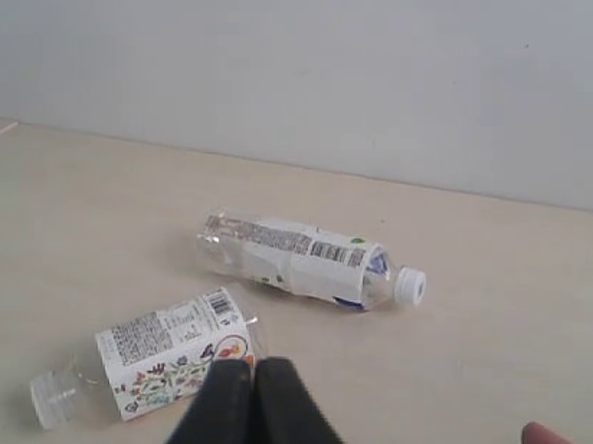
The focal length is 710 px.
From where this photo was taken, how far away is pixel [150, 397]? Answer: 0.54 m.
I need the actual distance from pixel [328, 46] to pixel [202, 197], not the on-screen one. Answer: 0.23 m.
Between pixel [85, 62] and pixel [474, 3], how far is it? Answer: 0.52 m.
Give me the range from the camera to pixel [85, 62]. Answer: 0.92 m.
